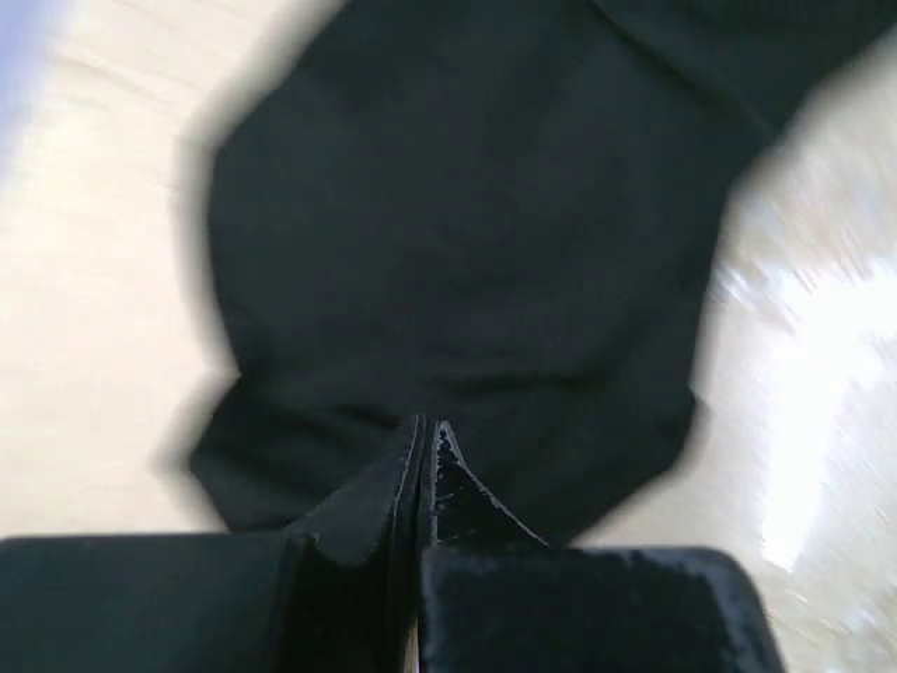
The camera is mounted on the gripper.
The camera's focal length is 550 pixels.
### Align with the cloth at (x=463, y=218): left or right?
right

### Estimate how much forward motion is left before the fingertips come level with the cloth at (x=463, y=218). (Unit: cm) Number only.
11.8

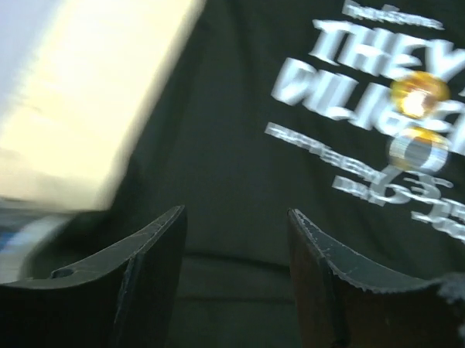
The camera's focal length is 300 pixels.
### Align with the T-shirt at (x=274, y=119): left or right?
right

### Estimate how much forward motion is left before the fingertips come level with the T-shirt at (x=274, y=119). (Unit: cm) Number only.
15.4

